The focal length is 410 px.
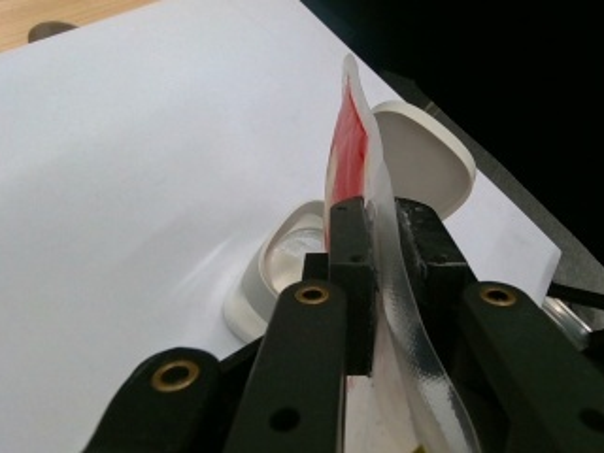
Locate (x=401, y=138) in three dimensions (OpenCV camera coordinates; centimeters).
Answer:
(5.2, -4.6, 21.1)

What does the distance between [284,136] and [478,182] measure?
0.235 metres

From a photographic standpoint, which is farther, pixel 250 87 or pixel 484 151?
pixel 484 151

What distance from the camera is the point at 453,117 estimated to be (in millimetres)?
1290

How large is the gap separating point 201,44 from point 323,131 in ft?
0.479

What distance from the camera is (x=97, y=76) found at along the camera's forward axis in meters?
0.356

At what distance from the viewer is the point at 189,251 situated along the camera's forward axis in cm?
31.8

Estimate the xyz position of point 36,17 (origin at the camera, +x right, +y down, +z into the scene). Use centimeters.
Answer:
(-23.4, -18.6, 38.4)

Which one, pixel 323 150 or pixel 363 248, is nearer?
pixel 363 248

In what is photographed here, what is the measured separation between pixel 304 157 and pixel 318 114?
0.061m

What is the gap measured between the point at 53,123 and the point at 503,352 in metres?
0.357

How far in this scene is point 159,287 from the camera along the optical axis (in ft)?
0.984

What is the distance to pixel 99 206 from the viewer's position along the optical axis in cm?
31.0

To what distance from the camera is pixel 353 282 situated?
8.2 cm

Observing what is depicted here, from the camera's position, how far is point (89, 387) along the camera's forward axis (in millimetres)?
261

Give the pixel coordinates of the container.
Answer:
(287, 257)

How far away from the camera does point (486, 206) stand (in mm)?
451

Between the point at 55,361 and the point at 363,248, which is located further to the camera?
the point at 55,361
